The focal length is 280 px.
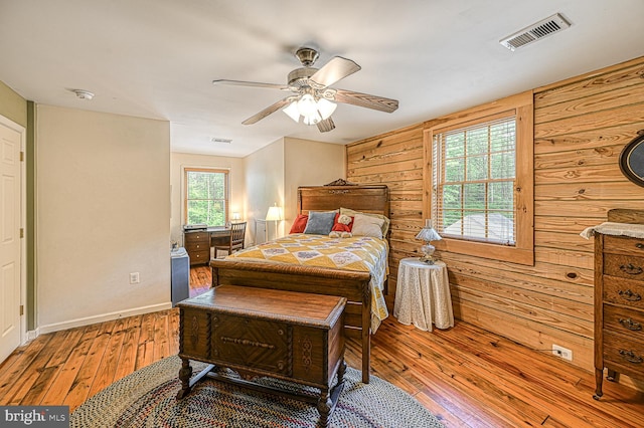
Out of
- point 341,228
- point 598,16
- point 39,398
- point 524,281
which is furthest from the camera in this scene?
point 341,228

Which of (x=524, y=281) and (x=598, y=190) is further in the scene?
(x=524, y=281)

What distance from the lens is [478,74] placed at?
225 cm

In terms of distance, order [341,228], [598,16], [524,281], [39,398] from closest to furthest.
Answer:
1. [598,16]
2. [39,398]
3. [524,281]
4. [341,228]

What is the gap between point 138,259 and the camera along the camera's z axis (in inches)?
131

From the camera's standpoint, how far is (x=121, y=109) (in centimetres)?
302

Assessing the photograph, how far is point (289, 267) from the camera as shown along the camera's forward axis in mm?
2217

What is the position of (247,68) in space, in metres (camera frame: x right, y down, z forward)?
(-0.56, -1.10, 2.09)

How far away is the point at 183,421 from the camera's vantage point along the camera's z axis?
5.60 ft

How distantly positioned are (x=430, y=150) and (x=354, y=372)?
8.65ft

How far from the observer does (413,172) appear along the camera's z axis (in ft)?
12.2

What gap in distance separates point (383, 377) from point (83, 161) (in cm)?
373

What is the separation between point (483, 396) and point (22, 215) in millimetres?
4261

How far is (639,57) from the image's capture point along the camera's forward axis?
1.99m

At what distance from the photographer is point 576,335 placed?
231 centimetres

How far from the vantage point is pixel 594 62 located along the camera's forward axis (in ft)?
6.74

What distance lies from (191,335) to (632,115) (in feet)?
11.5

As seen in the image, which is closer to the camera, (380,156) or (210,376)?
(210,376)

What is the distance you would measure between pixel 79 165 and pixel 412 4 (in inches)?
139

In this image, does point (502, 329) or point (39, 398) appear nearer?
point (39, 398)

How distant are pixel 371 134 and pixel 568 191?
8.18ft

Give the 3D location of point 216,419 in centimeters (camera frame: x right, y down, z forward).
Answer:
(-65, 128, 173)

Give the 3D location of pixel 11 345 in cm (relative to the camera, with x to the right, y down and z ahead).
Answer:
(-278, 118, 249)
